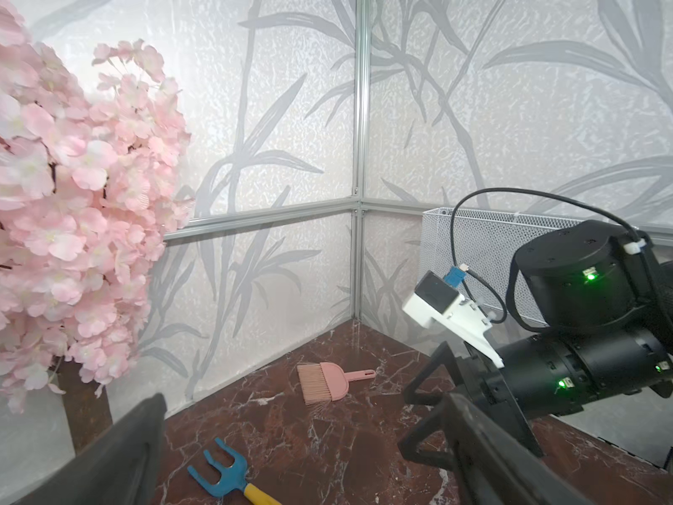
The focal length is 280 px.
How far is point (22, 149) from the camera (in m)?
0.209
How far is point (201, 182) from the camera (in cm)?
63.1
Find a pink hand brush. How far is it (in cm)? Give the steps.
Position in the image: (323, 379)
Edge pixels: (301, 385), (376, 373)
Size in the image = sqrt((376 - 301)^2 + (385 - 373)^2) = 76 px
Physical size ≈ 19.5 cm
Distance = focal length * physical size / size in the image = 280 * 19.5 / 76 = 71.8 cm
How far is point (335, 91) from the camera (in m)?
0.831
